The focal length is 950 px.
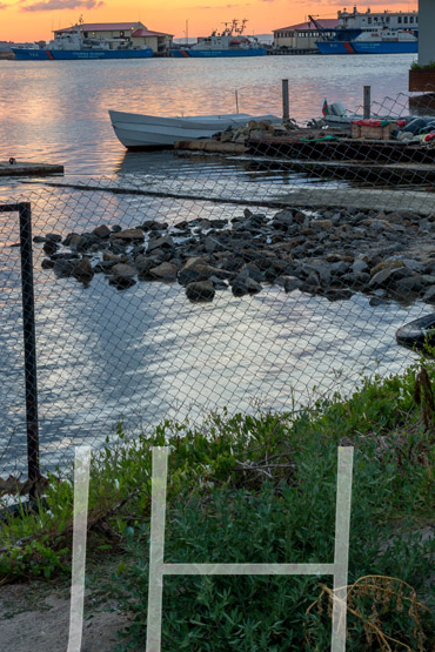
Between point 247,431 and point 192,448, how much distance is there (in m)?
0.47

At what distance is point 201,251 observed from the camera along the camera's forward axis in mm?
18884

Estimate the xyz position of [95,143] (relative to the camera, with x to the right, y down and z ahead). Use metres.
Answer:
(-6.59, -9.87, 50.66)

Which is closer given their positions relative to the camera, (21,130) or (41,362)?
(41,362)

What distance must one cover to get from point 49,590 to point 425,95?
36490 mm

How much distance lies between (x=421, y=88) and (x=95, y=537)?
34.9 m

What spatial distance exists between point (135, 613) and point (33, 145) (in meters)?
50.0

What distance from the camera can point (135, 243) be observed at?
67.2ft

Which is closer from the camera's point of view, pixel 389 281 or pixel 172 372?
pixel 172 372

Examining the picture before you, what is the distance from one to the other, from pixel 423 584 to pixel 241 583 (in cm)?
93

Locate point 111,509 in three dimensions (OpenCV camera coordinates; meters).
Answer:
(-0.59, 1.02, 5.36)

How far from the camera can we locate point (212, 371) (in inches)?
467

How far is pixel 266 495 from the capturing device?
4587 mm

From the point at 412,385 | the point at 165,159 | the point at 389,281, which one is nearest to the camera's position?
the point at 412,385

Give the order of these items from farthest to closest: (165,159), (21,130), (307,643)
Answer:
(21,130)
(165,159)
(307,643)

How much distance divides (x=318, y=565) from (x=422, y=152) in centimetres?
2637

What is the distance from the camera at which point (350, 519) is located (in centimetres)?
436

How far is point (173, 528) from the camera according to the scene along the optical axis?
14.8 feet

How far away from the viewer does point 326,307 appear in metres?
15.2

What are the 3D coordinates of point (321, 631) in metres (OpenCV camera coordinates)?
(0.39, 1.16, 3.75)

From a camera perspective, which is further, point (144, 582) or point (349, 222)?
point (349, 222)

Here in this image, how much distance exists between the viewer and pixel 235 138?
38.7 m

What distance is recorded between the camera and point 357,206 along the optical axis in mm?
23537
